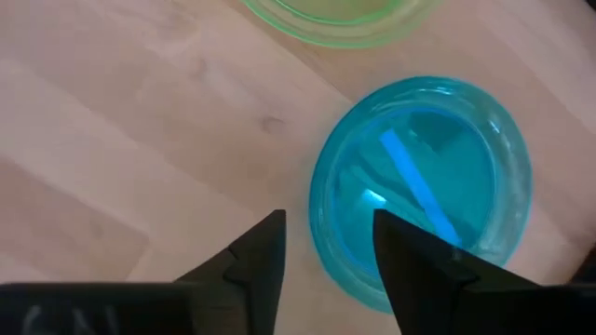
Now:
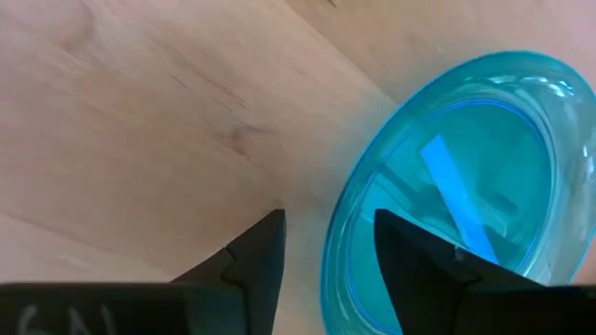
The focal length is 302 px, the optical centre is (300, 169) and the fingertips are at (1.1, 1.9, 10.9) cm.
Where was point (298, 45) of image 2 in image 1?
[297, 74]
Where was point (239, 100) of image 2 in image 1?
[266, 102]
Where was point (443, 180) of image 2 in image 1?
[400, 162]
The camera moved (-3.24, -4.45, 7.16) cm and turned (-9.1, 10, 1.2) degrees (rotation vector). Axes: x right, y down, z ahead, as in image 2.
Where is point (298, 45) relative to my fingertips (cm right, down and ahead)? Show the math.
Match in image 1: (297, 74)
Lens distortion: small
With the camera's turn undone = (297, 74) rotated by (9.1, -10, -1.2) degrees = (239, 16)
Disparity in x = 239 - 298 = -59 px
Pixels from centre = 239 - 300 = -61 px
Depth = (focal length · move right - pixels from centre · move ahead) / disparity = (302 · (-3.24) - (-61) · 7.16) / (-59) = (-978.48 - (-436.76)) / (-59) = -541.72 / (-59) = 9.2 cm
Right of the camera = (x - centre x) · depth / focal length = (298 - 300) · 9.2 / 302 = -0.1 cm
Down from the camera = (y - centre y) · depth / focal length = (45 - 169) · 9.2 / 302 = -3.8 cm
From the fingertips = (right, down, depth) - fingertips = (-0.1, -3.8, 9.2) - (1.1, 1.9, 10.9) = (-1.2, -5.7, -1.7) cm
Between the fingers? no
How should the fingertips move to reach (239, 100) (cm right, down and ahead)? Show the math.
Match in image 1: (266, 102)
Lens distortion: small
With the camera's turn undone = (266, 102) rotated by (9.1, -10, -1.2) degrees = (206, 47)
Disparity in y = 47 - 100 = -53 px
Pixels from centre = 47 - 169 = -122 px
Depth = (focal length · move down - pixels from centre · move ahead) / disparity = (302 · (-4.45) - (-122) · 7.16) / (-53) = (-1343.9 - (-873.52)) / (-53) = -470.38 / (-53) = 8.9 cm
Right of the camera = (x - centre x) · depth / focal length = (239 - 300) · 8.9 / 302 = -1.8 cm
Down from the camera = (y - centre y) · depth / focal length = (100 - 169) · 8.9 / 302 = -2.0 cm
From the fingertips = (right, down, depth) - fingertips = (-1.8, -2.0, 8.9) - (1.1, 1.9, 10.9) = (-2.9, -3.9, -2.0) cm
Between the fingers? no
